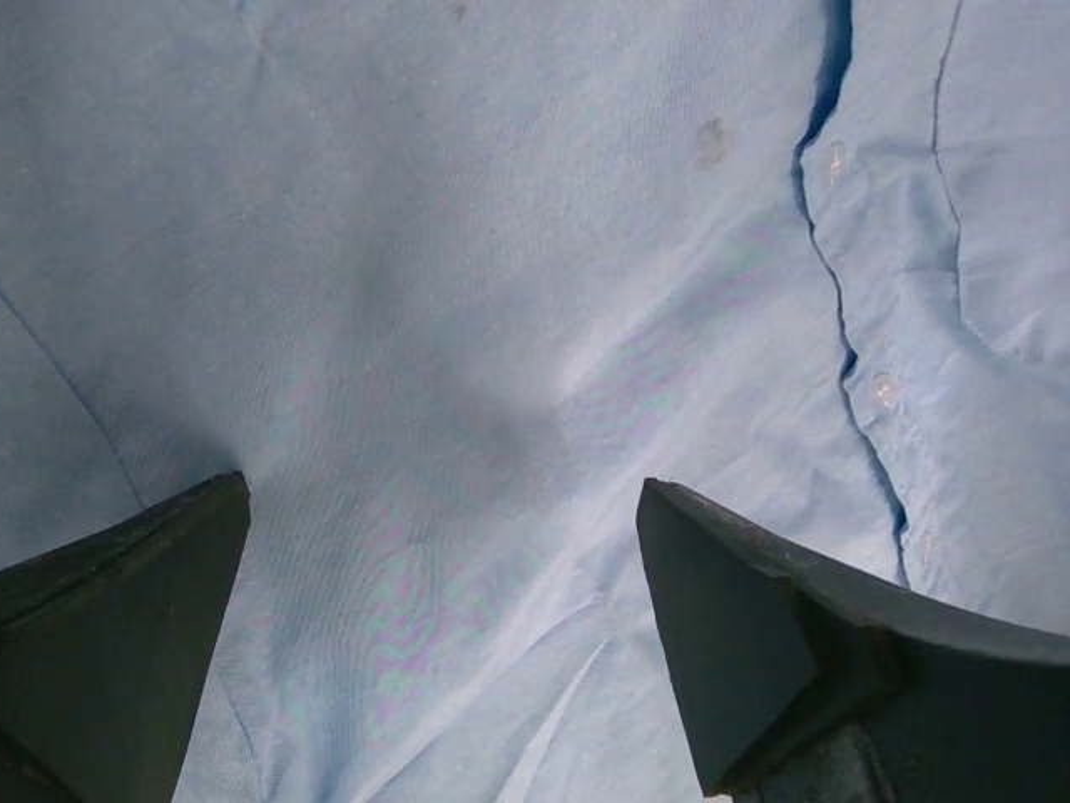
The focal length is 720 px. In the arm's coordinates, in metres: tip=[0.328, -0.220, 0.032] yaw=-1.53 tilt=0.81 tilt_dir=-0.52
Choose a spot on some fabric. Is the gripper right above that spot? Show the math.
Fabric: pixel (455, 263)
Spot straight below the gripper: (393, 473)
Error right in the picture ≈ 0.015 m
Error up in the picture ≈ 0.047 m
Picture right, in the arm's axes = (cos(yaw), sin(yaw)) = (cos(-1.53), sin(-1.53)) = (0.041, -0.999)
Picture up, in the arm's axes = (-sin(yaw), cos(yaw)) = (0.999, 0.041)
Move = error right · picture right + error up · picture up = 0.015 · (0.041, -0.999) + 0.047 · (0.999, 0.041) = (0.048, -0.013) m
Target = tip + move = (0.328, -0.220) + (0.048, -0.013) = (0.376, -0.233) m
Distance to move = √(0.048² + (-0.013)²) = 0.050 m
Lined up (within 0.02 m)? 0.050 ≥ 0.02, so no
